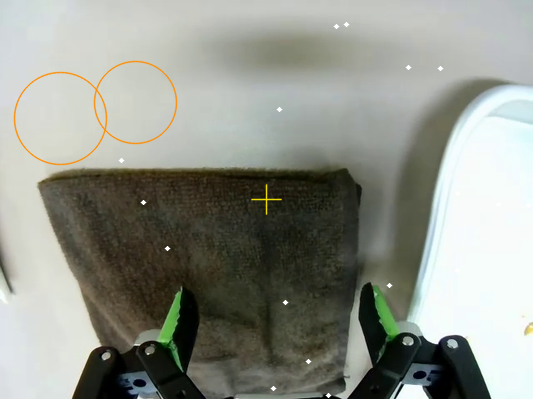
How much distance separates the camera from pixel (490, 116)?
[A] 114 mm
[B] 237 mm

A

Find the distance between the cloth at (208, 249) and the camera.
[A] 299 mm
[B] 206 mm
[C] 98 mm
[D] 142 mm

D

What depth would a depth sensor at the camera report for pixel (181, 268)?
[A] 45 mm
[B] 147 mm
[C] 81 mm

B

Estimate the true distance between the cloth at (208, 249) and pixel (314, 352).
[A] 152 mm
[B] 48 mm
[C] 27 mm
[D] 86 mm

D

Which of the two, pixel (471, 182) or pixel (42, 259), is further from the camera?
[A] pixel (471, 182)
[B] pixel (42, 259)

B

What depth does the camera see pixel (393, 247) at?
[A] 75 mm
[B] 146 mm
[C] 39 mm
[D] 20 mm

B

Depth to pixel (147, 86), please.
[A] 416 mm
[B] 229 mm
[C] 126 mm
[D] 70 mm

C

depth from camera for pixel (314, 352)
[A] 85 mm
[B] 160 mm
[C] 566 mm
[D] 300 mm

B

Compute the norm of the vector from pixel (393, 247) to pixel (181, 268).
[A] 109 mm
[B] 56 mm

A

